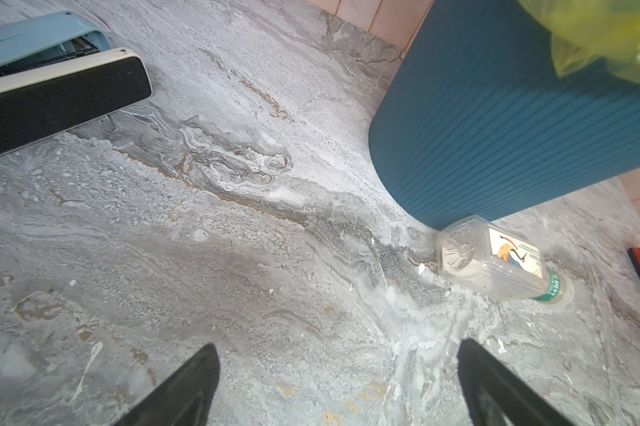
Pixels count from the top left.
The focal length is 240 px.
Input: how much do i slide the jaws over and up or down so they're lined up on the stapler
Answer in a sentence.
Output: It needs 18.4cm to the left and 9.3cm up.
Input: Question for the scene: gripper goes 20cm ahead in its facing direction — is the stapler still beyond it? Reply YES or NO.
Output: NO
